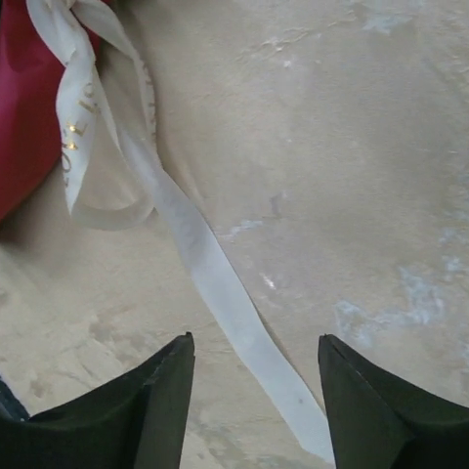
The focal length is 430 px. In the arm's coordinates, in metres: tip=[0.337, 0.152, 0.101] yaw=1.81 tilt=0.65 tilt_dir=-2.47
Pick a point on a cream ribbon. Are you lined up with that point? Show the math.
Cream ribbon: pixel (83, 103)
Where the gripper would land if it went straight down: (306, 280)
Error right in the image ≈ -0.088 m
Error up in the image ≈ 0.088 m
Image right, in the arm's axes = (cos(yaw), sin(yaw)) = (cos(1.81), sin(1.81)) = (-0.237, 0.972)
Image up, in the arm's axes = (-sin(yaw), cos(yaw)) = (-0.972, -0.237)
Move = error right × image right + error up × image up = -0.088 × (-0.237, 0.972) + 0.088 × (-0.972, -0.237) = (-0.065, -0.106) m
Target = tip + move = (0.337, 0.152) + (-0.065, -0.106) = (0.272, 0.046) m
Distance to move = √((-0.065)² + (-0.106)²) = 0.124 m
Lined up (within 0.02 m)? 0.124 ≥ 0.02, so no
